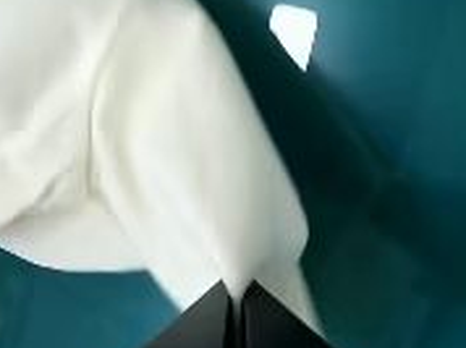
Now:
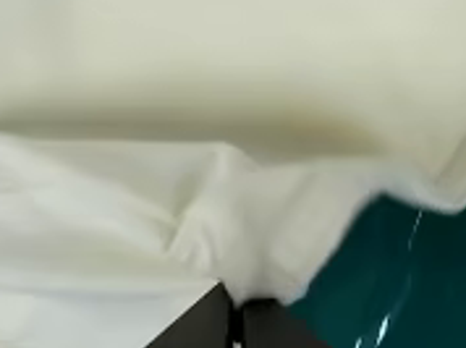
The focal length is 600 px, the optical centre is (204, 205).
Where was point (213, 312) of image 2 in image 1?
on the gripper
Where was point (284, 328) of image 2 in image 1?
on the gripper
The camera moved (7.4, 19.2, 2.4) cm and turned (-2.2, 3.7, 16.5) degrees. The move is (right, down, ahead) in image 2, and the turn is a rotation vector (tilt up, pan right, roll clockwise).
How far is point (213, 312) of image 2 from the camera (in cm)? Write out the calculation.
Match in image 1: it moves with the camera, so can't triangulate
Depth ≈ 13.9 cm
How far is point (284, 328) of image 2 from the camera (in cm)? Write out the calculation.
Match in image 1: it moves with the camera, so can't triangulate
Depth ≈ 13.2 cm
